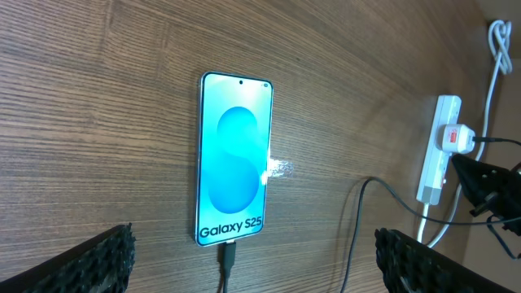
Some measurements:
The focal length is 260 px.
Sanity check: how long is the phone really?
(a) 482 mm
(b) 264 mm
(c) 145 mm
c
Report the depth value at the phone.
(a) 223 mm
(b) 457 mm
a
